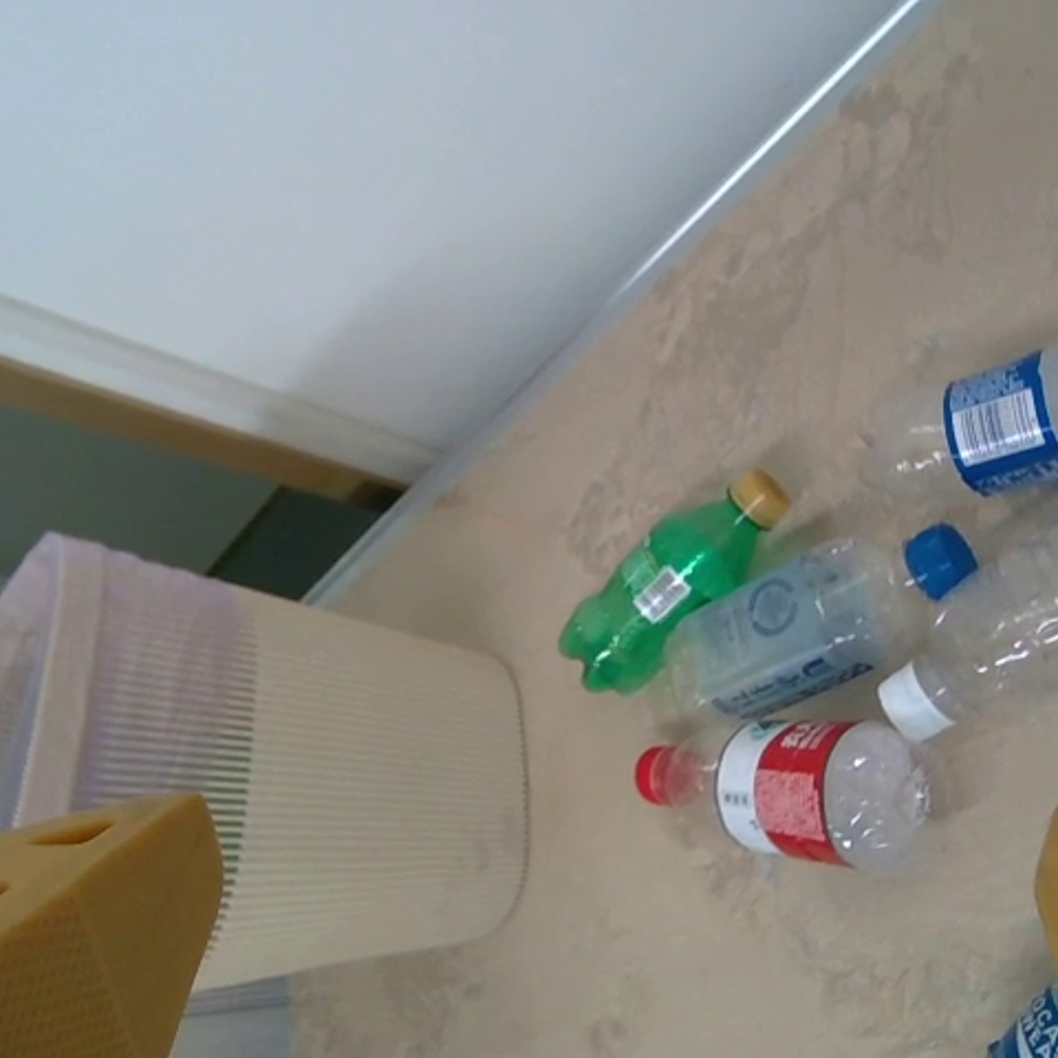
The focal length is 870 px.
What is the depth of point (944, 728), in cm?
36.5
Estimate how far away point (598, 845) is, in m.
0.536
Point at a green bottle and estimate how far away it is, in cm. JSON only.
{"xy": [693, 560], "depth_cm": 46.6}
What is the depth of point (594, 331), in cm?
68.0
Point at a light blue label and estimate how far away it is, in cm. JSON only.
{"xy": [1001, 430], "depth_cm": 35.4}
